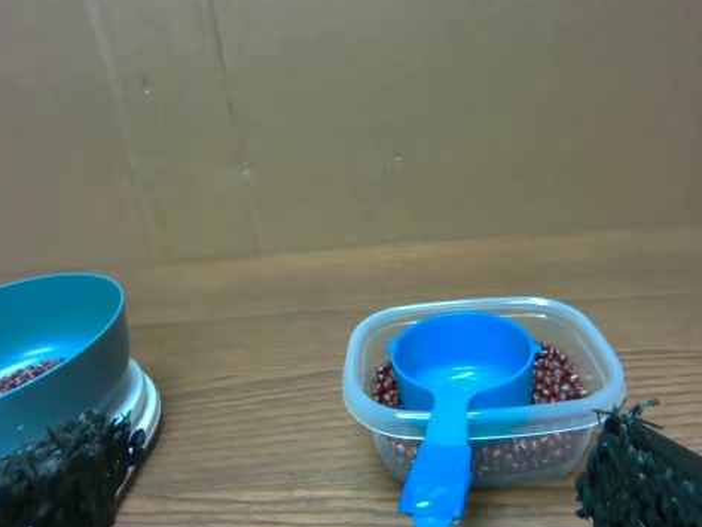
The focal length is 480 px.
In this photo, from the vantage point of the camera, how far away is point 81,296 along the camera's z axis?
39.0 cm

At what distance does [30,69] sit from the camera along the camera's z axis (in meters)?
0.576

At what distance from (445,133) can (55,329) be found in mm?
448

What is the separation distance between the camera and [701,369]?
1.164 ft

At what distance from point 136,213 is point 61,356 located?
0.293 m

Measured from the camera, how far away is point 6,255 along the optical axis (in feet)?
2.256

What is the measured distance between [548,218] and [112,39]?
565 mm

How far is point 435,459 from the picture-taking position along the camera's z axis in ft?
0.715

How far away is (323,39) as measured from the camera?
1.772 ft

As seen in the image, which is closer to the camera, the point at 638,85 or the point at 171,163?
the point at 638,85

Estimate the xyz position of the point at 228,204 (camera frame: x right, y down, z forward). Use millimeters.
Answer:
(-159, -77, 633)

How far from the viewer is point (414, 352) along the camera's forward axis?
33.0cm

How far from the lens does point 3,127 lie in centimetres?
60.8

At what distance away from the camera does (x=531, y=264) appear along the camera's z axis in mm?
541

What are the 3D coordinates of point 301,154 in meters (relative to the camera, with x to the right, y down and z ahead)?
(-0.061, -0.135, 0.597)

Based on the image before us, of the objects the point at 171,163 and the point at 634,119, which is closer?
the point at 634,119

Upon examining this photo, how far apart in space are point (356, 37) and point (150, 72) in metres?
0.244

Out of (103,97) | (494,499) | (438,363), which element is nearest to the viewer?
(494,499)

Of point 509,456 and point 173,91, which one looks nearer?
point 509,456

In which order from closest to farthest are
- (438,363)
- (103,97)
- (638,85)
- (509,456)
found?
(509,456) → (438,363) → (638,85) → (103,97)

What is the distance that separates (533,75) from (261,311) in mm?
403

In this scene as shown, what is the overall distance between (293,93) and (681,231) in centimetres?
49.9

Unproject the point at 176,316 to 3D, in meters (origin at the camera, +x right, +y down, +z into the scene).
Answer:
(-0.189, 0.057, 0.529)
